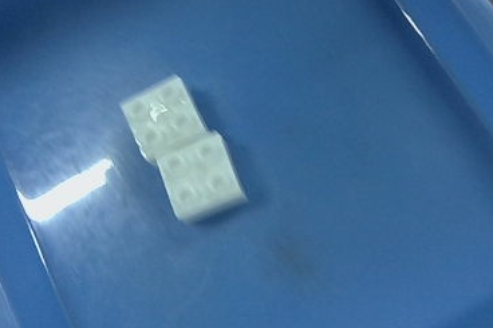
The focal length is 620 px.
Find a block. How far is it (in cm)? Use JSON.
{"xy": [198, 173], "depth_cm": 28.5}
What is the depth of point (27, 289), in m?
0.29
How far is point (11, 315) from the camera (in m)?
0.27
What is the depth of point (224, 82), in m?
0.32
